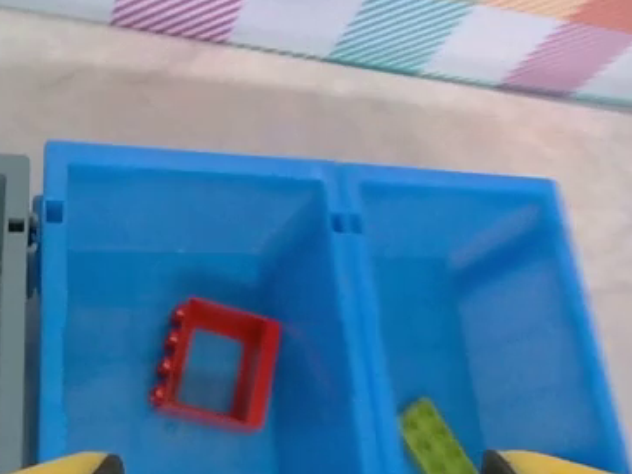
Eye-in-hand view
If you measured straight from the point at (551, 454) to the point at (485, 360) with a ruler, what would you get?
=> 7.8 centimeters
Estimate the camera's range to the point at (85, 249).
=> 40.4 centimeters
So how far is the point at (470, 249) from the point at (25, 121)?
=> 31.0 centimeters
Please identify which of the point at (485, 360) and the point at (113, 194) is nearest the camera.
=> the point at (113, 194)
